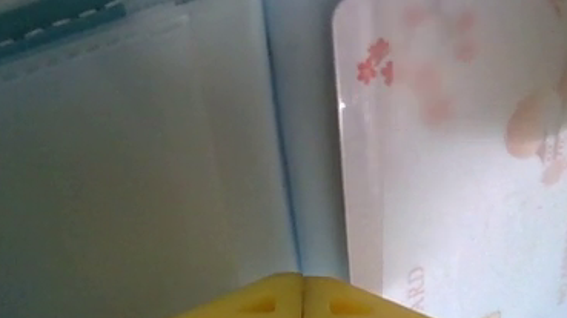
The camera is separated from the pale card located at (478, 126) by 4 inches.
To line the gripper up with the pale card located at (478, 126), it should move 1 inch to the right and 1 inch up.
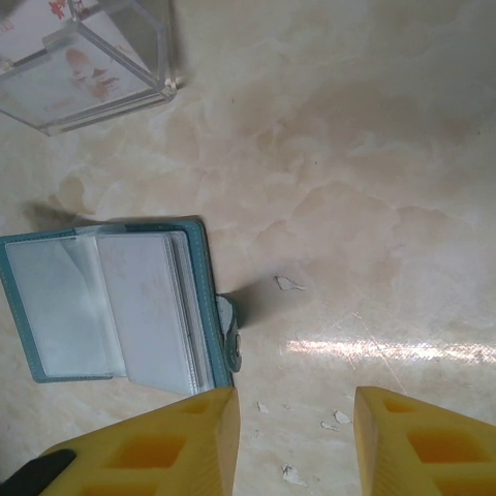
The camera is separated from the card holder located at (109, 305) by 10 inches.
